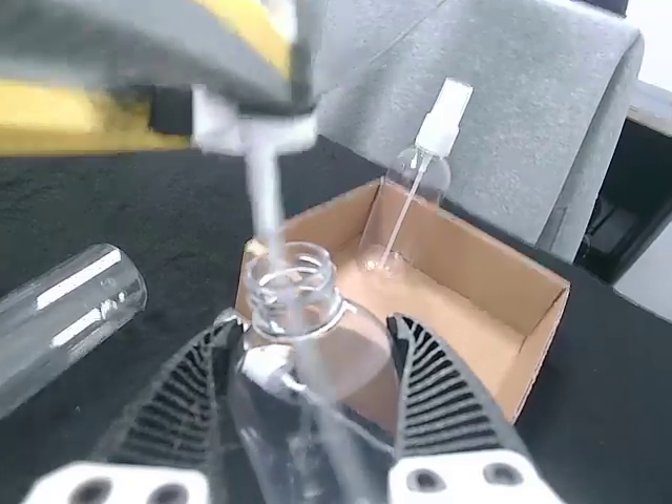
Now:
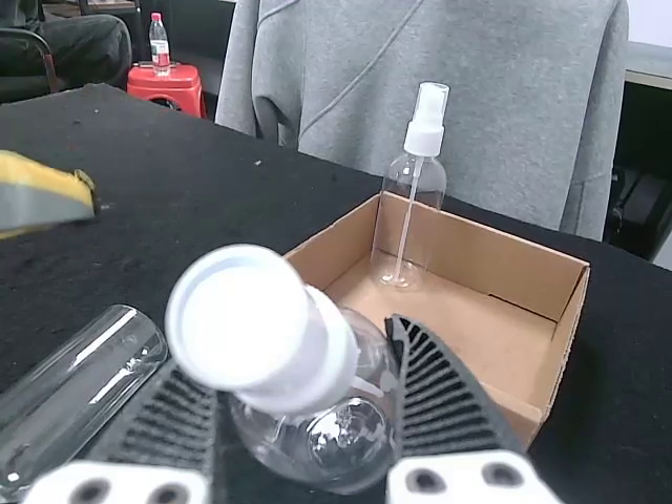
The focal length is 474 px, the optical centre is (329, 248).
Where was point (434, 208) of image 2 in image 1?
[432, 206]
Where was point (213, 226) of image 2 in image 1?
[205, 182]
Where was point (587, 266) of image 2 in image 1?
[567, 288]
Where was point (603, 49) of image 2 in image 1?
[612, 82]
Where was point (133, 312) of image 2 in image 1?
[118, 254]
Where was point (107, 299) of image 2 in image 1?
[88, 237]
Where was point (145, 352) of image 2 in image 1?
[122, 296]
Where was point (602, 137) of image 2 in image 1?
[592, 166]
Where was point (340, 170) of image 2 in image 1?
[339, 150]
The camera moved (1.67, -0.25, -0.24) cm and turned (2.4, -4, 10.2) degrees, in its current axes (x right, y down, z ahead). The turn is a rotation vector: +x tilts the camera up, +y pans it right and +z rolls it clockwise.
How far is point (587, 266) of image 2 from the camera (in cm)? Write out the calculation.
Same point in image 1: (567, 288)
Lens distortion: small
Corrected for the turn = (567, 288) rotated by (-2.4, 4, -10.2) degrees = (616, 262)
Parallax in x = 616 - 587 = 29 px
Pixels from centre = 616 - 329 = 287 px
Depth = (focal length * move right - pixels from centre * move ahead) / parallax = (474 * 1.67 - 287 * (-0.24)) / 29 = (791.58 - (-68.88)) / 29 = 860.46 / 29 = 29.7 cm
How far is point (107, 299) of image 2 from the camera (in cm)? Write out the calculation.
Same point in image 1: (88, 237)
Lens distortion: small
Corrected for the turn = (88, 237) rotated by (-2.4, 4, -10.2) degrees = (131, 295)
Parallax in x = 131 - 107 = 24 px
Pixels from centre = 131 - 329 = -198 px
Depth = (focal length * move right - pixels from centre * move ahead) / parallax = (474 * 1.67 - (-198) * (-0.24)) / 24 = (791.58 - 47.52) / 24 = 744.06 / 24 = 31.0 cm
